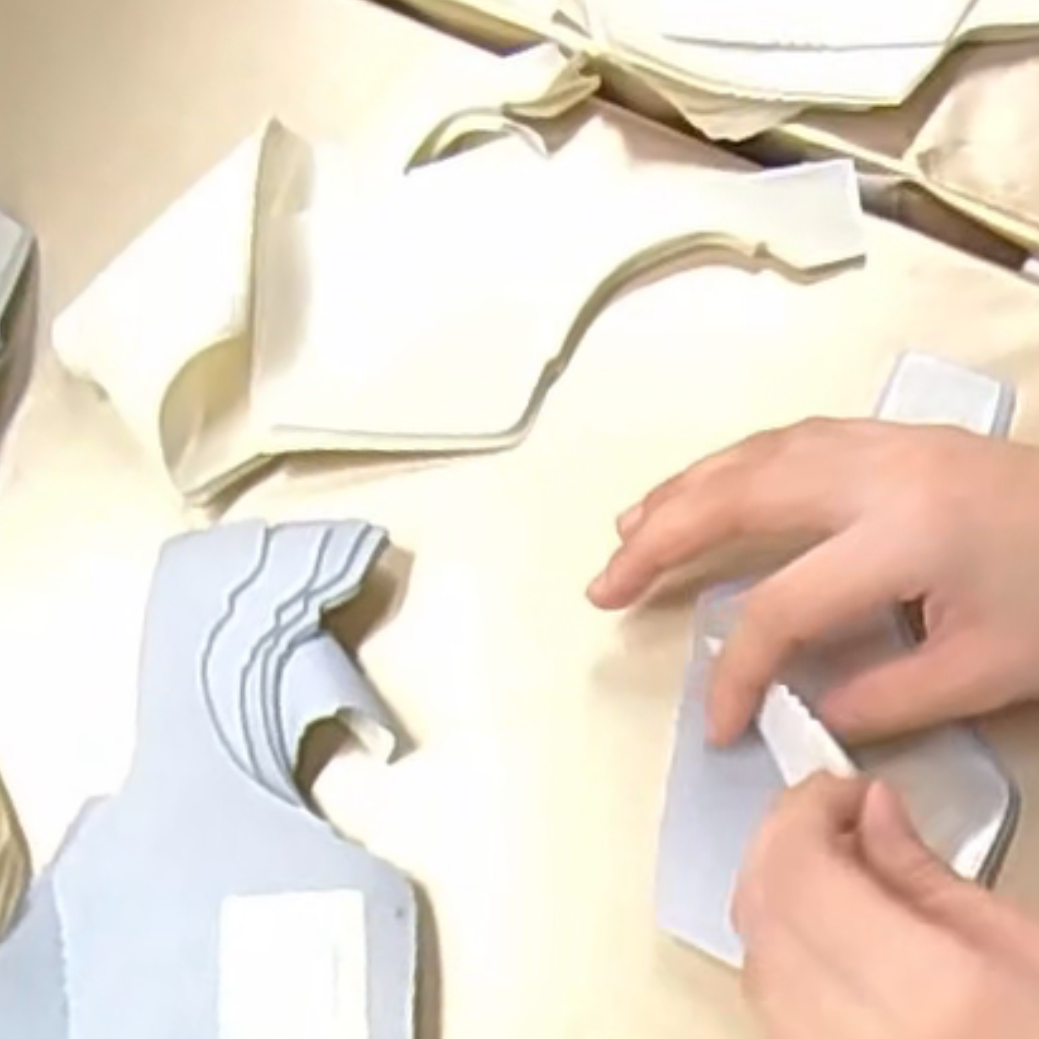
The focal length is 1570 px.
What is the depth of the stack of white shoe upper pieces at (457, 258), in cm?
46.2
